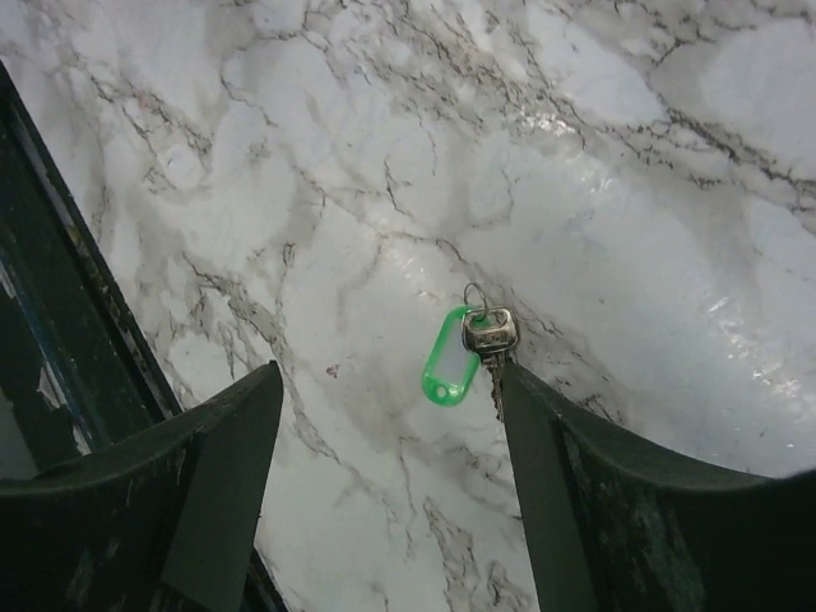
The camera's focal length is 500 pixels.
Q1. How far should you strafe to line up with the green tag @ (451, 366)?
A1. Right 2.6 cm

Q2. Please say distance from gripper finger tip until the key @ (488, 330).
A2. 8.8 cm

Q3. What advance is still needed to bring the fingertips level with the green tag @ (451, 366)?
A3. 5.0 cm

